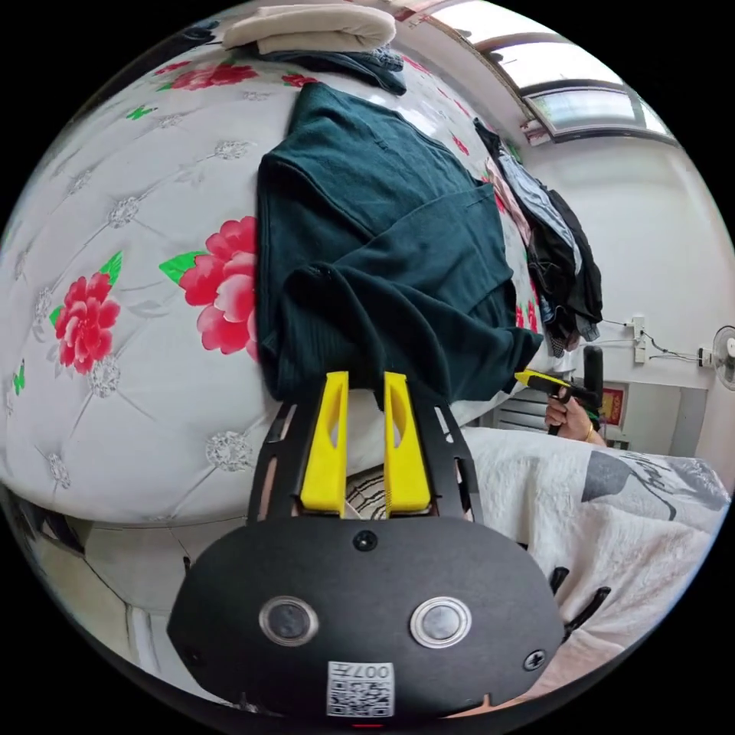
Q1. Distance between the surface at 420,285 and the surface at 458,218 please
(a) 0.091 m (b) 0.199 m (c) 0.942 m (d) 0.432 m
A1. b

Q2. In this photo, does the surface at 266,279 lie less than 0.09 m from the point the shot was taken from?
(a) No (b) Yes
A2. a

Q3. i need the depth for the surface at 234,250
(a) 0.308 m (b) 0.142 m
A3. b

